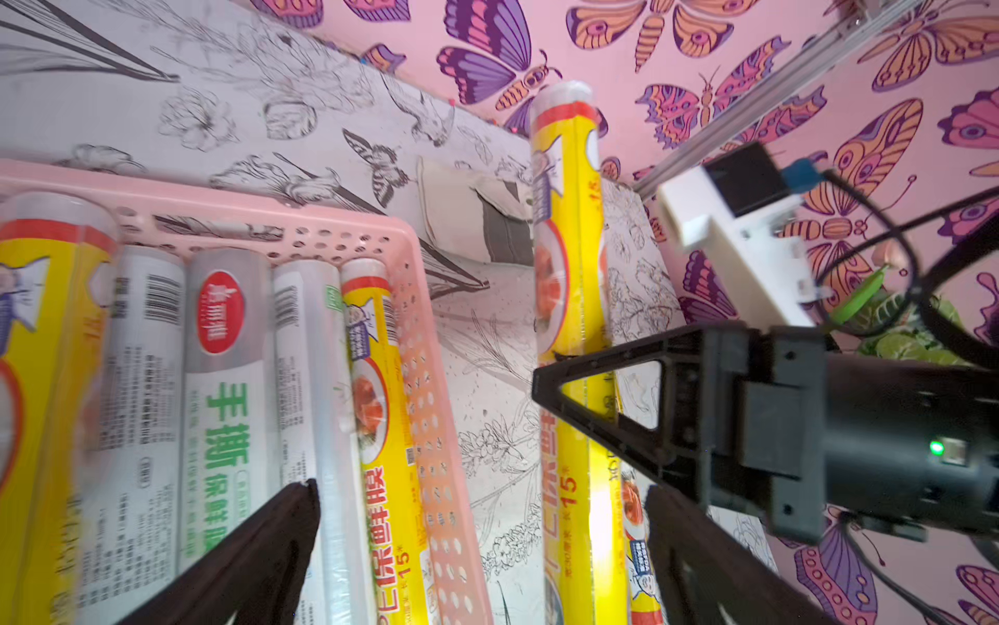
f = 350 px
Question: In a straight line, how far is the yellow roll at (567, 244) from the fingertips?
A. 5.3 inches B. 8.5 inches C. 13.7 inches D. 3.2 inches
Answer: A

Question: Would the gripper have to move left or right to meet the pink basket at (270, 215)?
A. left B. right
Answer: A

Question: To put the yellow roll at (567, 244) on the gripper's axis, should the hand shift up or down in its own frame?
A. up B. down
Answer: A

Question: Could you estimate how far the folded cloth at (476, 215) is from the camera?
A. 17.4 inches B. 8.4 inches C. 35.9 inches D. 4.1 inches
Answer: A

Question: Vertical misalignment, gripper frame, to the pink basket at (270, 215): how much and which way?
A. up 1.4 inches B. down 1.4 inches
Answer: A

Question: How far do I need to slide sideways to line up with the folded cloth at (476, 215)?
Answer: Left 0.4 inches

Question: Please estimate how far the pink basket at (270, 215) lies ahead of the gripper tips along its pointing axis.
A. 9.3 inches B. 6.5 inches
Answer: B

